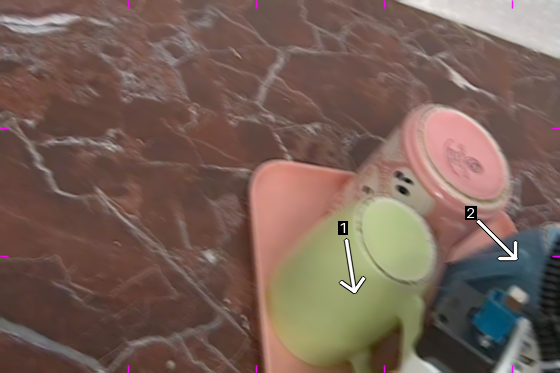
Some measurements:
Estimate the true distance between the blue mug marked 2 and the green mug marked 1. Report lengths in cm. about 13.8 cm
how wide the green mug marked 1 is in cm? about 7.8 cm
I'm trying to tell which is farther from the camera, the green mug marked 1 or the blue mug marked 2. the blue mug
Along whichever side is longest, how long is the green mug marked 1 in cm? about 11.9 cm
